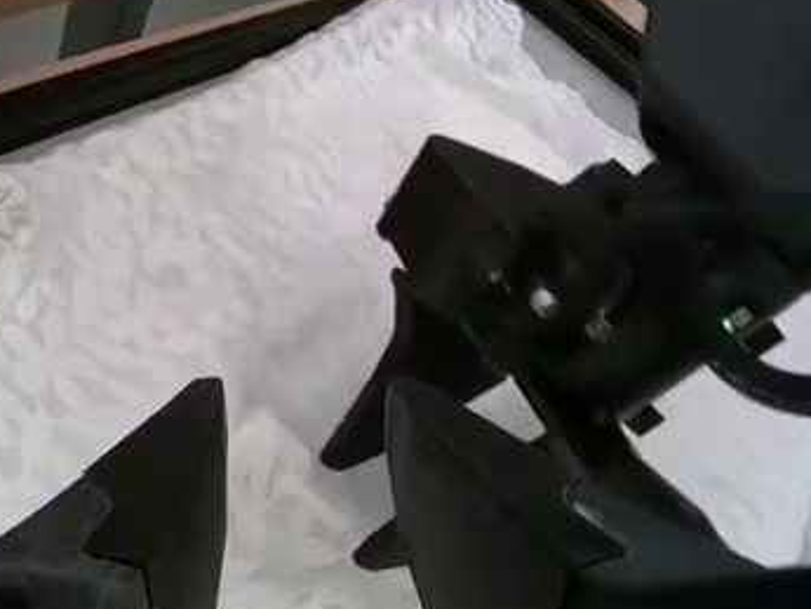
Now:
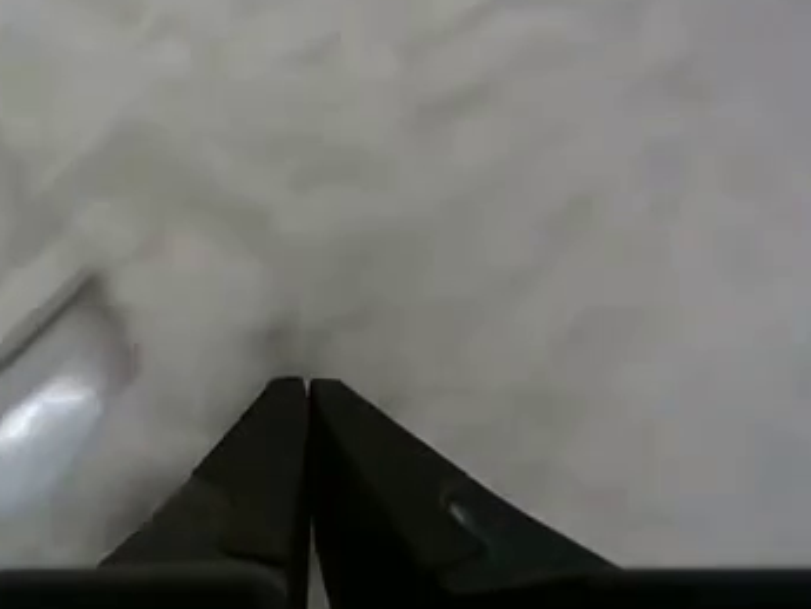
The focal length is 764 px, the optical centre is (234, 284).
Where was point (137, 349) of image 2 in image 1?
out of view
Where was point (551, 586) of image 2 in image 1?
on the gripper
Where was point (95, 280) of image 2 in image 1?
out of view
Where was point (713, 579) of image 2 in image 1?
on the gripper
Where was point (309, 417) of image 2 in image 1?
on the gripper
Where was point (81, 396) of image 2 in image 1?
out of view
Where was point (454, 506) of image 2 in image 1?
on the gripper
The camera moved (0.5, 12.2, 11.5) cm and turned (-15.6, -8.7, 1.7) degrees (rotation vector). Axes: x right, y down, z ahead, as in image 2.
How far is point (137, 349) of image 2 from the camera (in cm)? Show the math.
Match in image 1: out of view, so can't triangulate
Depth ≈ 11.3 cm
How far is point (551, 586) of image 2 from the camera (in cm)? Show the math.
Match in image 1: it moves with the camera, so can't triangulate
Depth ≈ 3.9 cm
